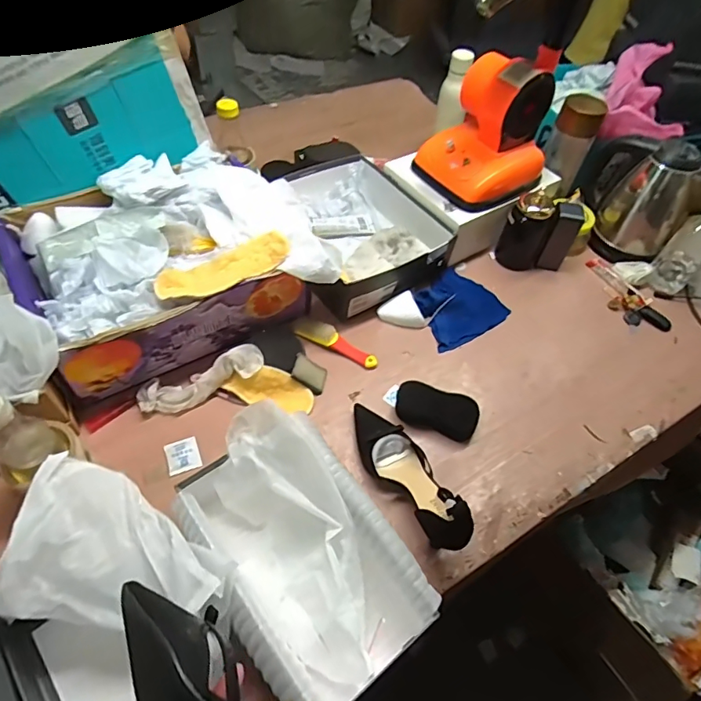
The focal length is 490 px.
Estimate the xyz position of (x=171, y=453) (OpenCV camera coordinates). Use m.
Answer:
(-0.256, 0.147, 0.693)

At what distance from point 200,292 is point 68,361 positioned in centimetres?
18.9

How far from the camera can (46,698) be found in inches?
20.17

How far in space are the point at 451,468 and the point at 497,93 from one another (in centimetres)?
63.0

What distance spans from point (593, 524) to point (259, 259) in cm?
85.9

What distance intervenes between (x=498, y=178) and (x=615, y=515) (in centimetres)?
76.9

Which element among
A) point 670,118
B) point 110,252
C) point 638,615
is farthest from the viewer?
point 670,118

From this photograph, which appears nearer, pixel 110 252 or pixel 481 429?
pixel 110 252

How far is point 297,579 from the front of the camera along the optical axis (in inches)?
23.04

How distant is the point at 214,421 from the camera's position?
73.1 cm

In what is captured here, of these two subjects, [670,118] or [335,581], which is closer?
[335,581]

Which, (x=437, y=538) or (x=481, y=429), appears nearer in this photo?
(x=437, y=538)

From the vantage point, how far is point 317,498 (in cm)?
57.6

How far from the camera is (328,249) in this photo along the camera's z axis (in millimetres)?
751

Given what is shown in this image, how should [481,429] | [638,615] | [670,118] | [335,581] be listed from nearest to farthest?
[335,581], [481,429], [638,615], [670,118]

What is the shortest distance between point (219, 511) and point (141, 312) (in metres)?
0.290

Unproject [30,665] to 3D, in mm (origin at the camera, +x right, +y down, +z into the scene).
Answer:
(-344, 339, 523)

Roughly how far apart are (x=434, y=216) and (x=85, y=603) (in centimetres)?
78.4

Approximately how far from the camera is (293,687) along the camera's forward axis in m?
0.462

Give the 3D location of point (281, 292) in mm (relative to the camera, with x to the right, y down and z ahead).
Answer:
(-111, -93, 786)

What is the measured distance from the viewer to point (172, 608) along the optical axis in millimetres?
357

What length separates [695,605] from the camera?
35.25 inches

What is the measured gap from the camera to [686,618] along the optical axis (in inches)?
34.72
